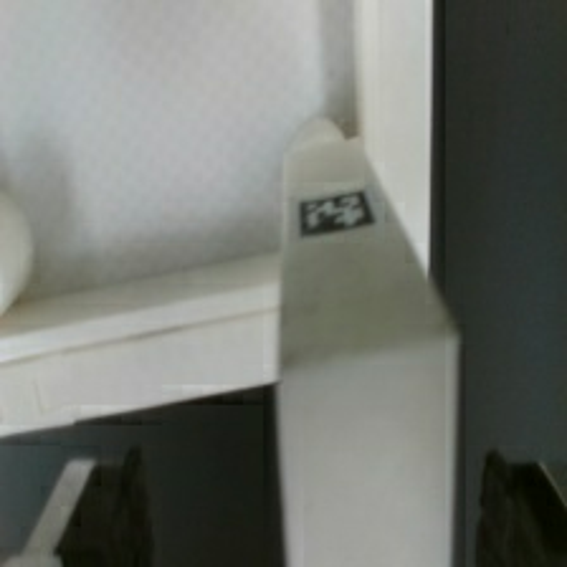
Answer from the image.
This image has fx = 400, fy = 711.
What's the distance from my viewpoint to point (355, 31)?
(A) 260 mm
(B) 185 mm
B
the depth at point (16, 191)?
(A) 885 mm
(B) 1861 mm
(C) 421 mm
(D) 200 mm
D
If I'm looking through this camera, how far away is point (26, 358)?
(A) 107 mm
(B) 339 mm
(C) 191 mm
C
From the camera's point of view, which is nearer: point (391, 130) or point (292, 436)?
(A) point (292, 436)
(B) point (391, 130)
A
